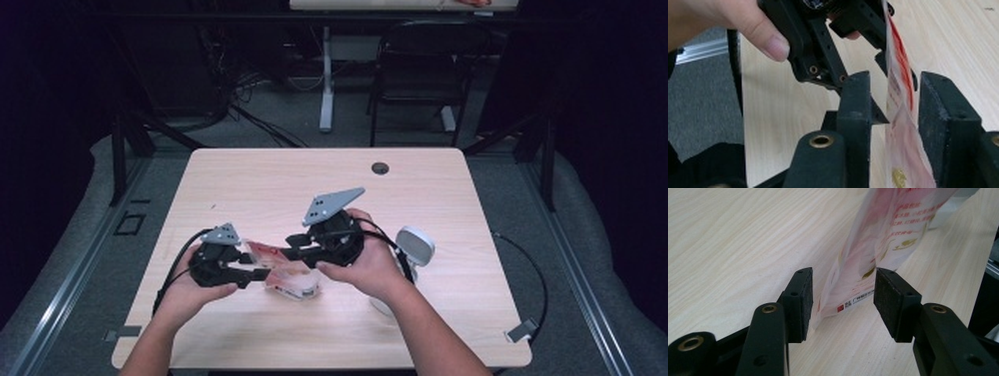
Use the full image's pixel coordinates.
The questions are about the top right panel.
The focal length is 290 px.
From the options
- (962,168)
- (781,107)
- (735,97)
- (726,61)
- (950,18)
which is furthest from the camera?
(726,61)

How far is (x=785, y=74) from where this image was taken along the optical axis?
398 millimetres

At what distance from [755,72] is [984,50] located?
0.31 meters

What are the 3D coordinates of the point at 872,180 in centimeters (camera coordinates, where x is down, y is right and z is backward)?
(8.8, 4.0, -30.1)

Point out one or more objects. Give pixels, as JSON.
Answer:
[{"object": "bag", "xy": [902, 118]}]

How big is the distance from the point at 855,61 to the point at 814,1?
211mm

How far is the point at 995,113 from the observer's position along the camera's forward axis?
0.32m

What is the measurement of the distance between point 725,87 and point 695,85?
0.13 m

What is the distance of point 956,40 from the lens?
38.8 centimetres

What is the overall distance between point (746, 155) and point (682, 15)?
15.8 cm

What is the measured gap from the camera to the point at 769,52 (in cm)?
20.1

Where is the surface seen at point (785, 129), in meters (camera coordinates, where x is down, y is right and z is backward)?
(0.041, -0.055, -0.350)

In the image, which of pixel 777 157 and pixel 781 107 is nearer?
pixel 777 157

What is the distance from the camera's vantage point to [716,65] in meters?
1.27

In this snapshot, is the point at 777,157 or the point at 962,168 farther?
the point at 777,157

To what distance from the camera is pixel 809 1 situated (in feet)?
0.62

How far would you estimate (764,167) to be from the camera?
328 millimetres

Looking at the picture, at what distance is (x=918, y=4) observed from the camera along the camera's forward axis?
0.44 m
